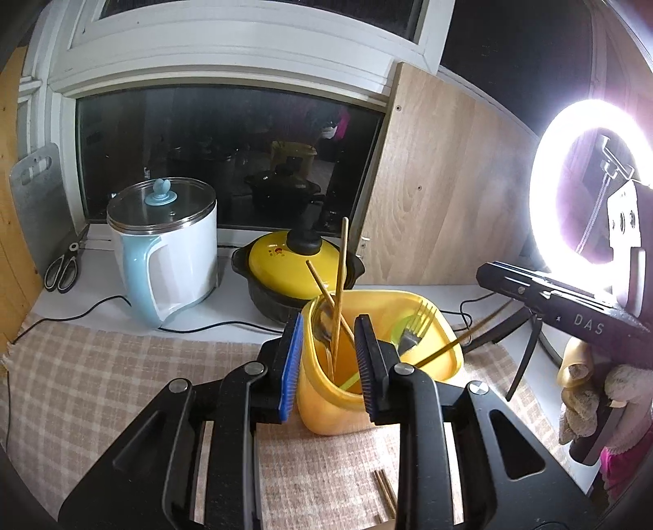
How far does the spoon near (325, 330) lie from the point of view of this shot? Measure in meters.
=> 0.224
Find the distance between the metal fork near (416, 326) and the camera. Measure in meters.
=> 0.252
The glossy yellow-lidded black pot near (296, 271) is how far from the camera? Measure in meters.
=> 0.322
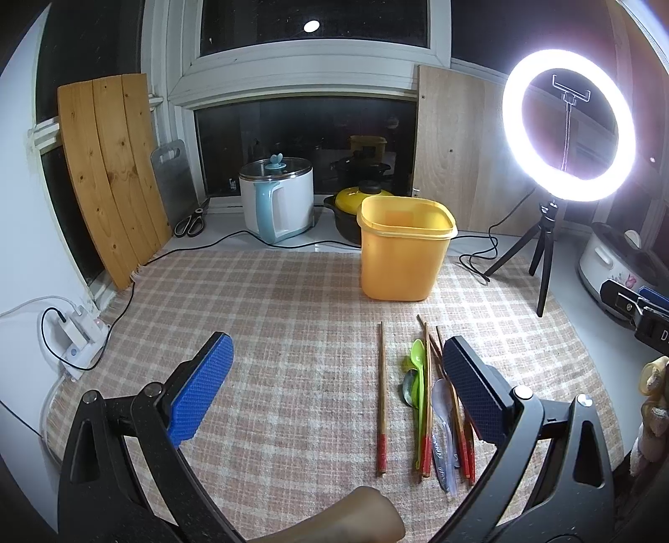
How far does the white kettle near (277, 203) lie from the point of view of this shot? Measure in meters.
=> 0.507
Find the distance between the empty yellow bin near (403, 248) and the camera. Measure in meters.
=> 0.345
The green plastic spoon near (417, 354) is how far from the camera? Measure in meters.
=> 0.314
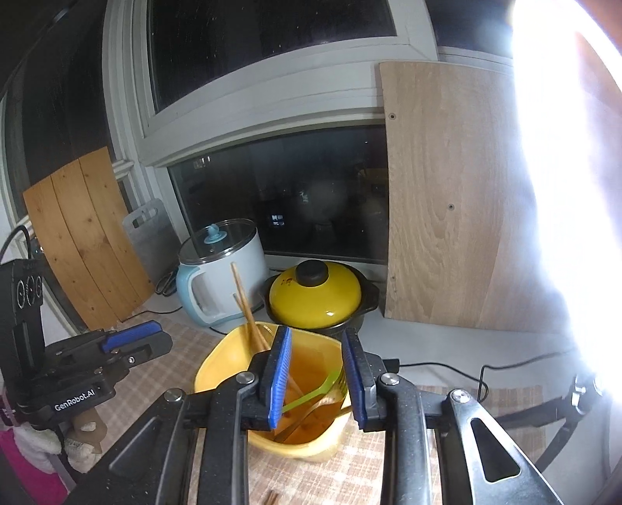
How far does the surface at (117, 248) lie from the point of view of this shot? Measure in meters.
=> 0.473
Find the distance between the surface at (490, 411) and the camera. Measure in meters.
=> 0.219
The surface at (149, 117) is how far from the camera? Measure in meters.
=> 0.419
